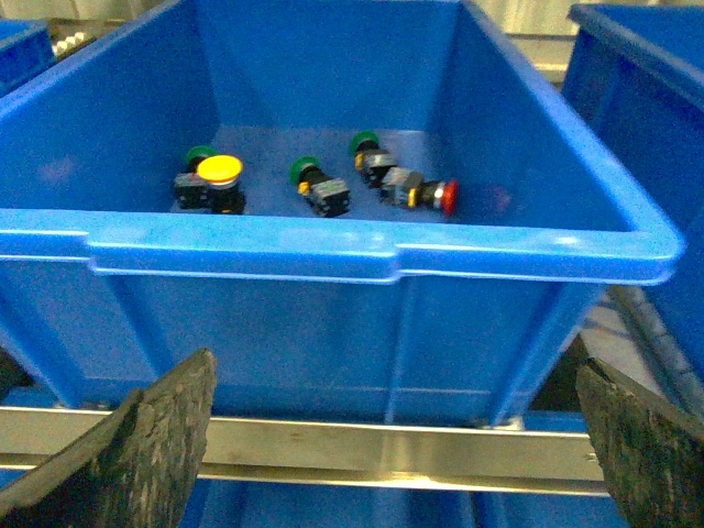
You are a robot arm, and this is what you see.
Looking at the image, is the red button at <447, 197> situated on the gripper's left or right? Going by the photo, right.
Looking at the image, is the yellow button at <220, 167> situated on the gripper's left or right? Going by the photo, left.
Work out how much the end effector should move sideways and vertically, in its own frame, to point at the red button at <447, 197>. You'd move 8.9 cm right and 9.0 cm down.
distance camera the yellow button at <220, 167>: Close to 41.9 cm.
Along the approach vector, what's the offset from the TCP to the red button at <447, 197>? 34.4 cm along the approach axis.
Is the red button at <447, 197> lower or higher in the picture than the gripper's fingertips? The red button at <447, 197> is higher in the picture.
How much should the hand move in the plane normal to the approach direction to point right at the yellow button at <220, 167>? It's 13.3 cm left and 5.6 cm down.
